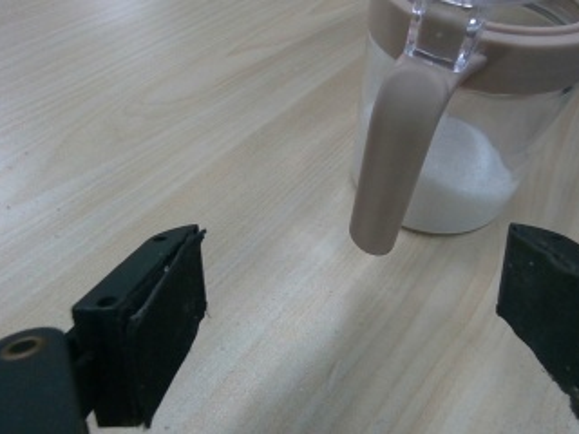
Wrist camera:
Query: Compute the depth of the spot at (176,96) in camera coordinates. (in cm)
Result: 24.4 centimeters
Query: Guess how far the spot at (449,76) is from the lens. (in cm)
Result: 9.9 centimeters
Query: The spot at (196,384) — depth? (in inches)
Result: 5.5 inches
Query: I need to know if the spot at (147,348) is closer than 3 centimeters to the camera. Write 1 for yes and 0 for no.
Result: 0
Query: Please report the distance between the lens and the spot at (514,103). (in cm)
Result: 11.9 centimeters
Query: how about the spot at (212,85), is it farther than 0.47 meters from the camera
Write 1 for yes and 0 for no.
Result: 0
